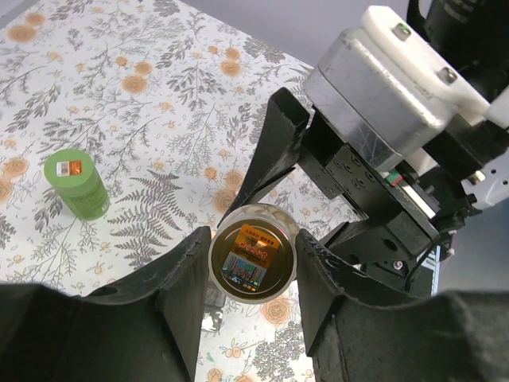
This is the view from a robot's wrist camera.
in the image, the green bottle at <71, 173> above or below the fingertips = Above.
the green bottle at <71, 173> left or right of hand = Left.
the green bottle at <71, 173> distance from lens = 0.338 m.
